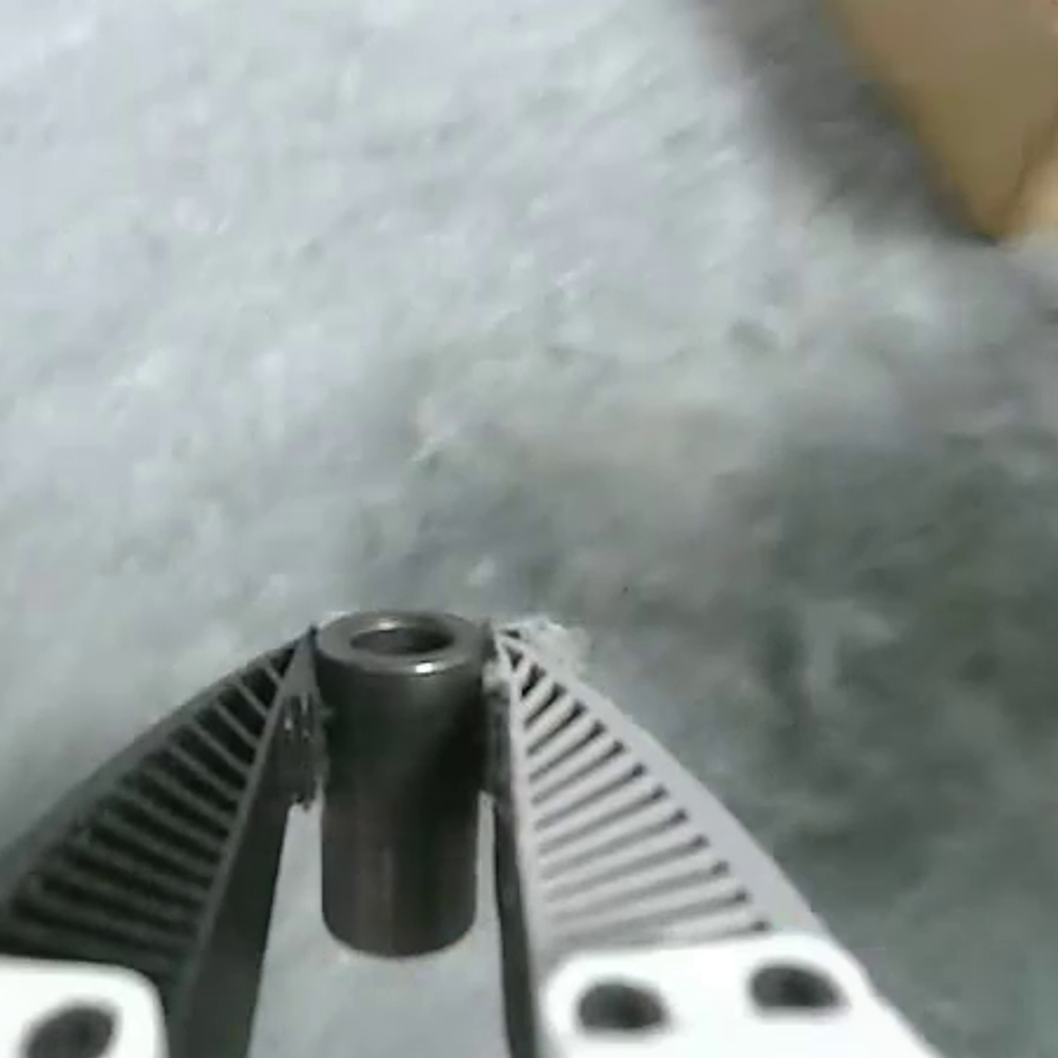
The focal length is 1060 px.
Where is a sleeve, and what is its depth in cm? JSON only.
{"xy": [398, 784], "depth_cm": 12.2}
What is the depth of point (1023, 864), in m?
0.172
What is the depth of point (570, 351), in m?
0.232
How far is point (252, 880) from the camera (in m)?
0.097
